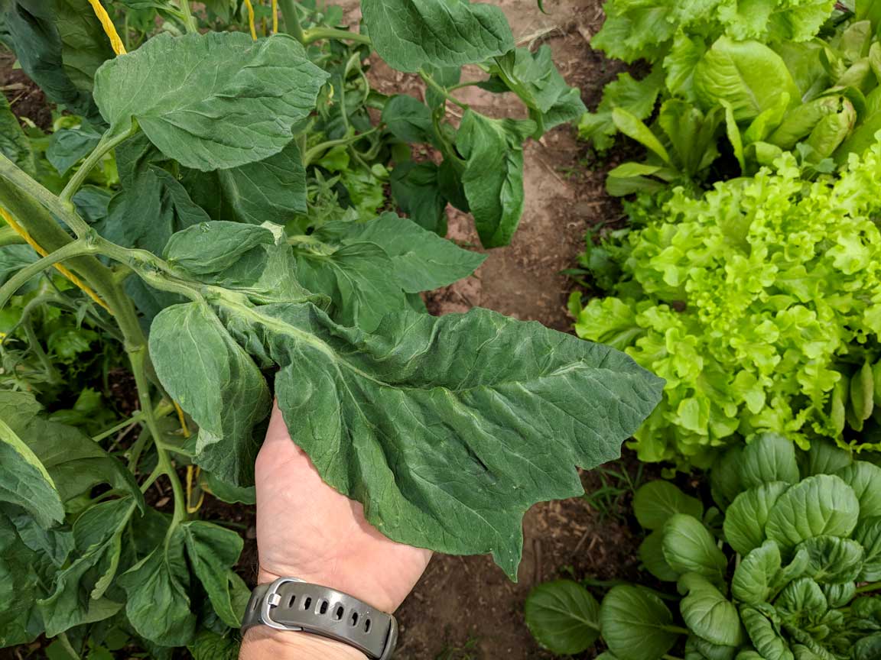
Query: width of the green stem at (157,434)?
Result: Just about 0.006m.
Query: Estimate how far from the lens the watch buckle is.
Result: Around 0.452m.
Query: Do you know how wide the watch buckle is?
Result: Looks like 0.025m.
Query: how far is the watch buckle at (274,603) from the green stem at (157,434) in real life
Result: That's roughly 0.147m.
